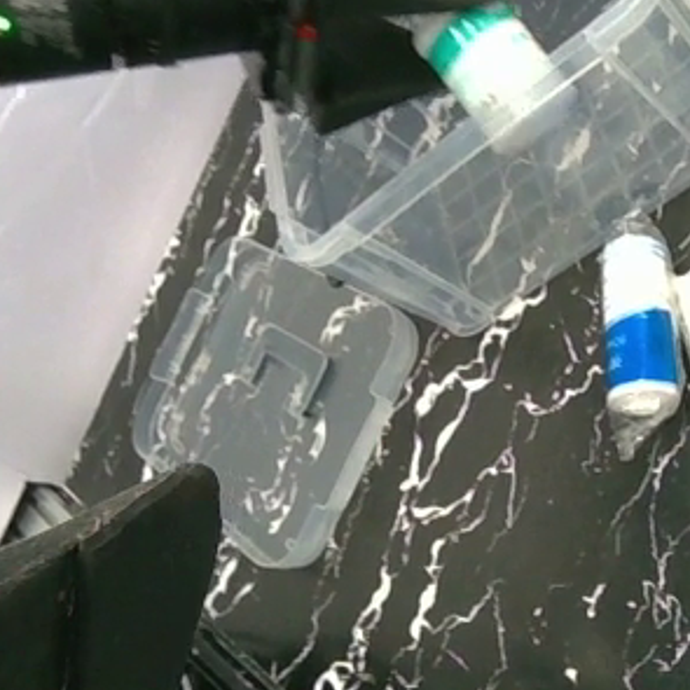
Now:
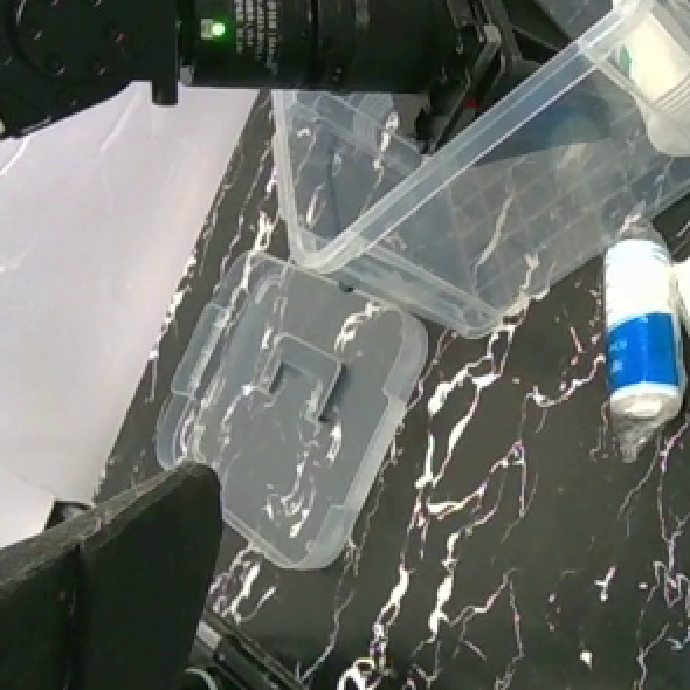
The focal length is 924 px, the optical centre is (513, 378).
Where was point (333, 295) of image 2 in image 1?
[320, 287]
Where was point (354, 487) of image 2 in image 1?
[338, 487]
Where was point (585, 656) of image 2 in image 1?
[570, 672]
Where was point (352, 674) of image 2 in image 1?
[329, 677]
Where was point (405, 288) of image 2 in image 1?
[396, 283]
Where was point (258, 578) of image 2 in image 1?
[235, 574]
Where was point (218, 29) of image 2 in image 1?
moved
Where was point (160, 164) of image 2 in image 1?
[144, 141]
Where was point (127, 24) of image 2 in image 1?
moved
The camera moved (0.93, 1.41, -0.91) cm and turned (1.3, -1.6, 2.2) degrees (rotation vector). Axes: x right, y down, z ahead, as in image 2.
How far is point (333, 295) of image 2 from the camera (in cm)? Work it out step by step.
Same point in image 1: (320, 287)
Lens distortion: small
Corrected for the turn = (320, 287) rotated by (-1.3, 1.6, -2.2) degrees = (344, 315)
Parallax in y = 315 − 295 = 20 px
Pixels from centre = 315 − 378 = -63 px
Depth = (focal length × move down − pixels from centre × move ahead) / parallax = (924 × 1.41 − (-63) × (-0.91)) / 20 = (1302.84 − 57.33) / 20 = 1245.51 / 20 = 62.3 cm
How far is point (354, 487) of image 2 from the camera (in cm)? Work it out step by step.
Same point in image 1: (338, 487)
Lens distortion: small
Corrected for the turn = (338, 487) rotated by (-1.3, 1.6, -2.2) degrees = (369, 514)
Parallax in y = 514 − 487 = 27 px
Pixels from centre = 514 − 378 = 136 px
Depth = (focal length × move down − pixels from centre × move ahead) / parallax = (924 × 1.41 − 136 × (-0.91)) / 27 = (1302.84 − (-123.76)) / 27 = 1426.6 / 27 = 52.8 cm
